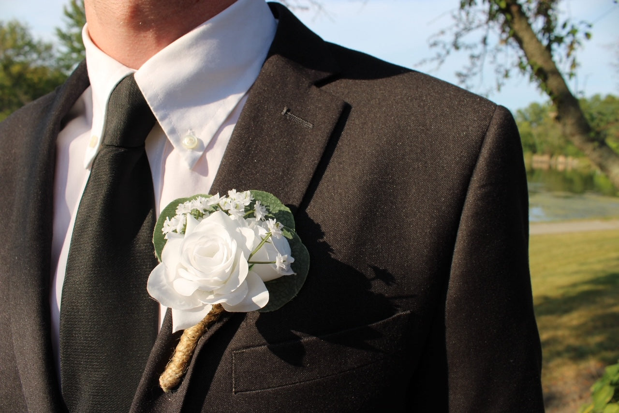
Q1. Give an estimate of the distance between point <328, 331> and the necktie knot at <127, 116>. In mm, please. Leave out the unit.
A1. 187

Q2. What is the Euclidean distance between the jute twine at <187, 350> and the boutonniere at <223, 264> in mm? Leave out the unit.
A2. 68

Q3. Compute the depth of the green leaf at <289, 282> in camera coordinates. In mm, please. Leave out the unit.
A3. 438

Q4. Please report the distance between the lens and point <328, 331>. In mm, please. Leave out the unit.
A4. 455

